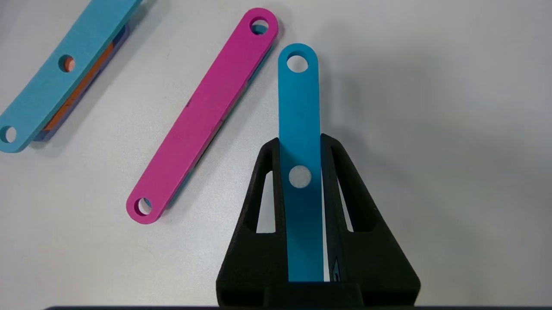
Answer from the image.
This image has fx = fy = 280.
Input: Which would the camera see as farther away: pixel (414, 165) or pixel (335, 178)?
Output: pixel (414, 165)
Input: How far is pixel (392, 26) from where the picture was taken? (Unit: millimeters)
Output: approximately 148 mm
Input: what depth is pixel (235, 87) at
(Unit: millimeters)
Output: approximately 143 mm
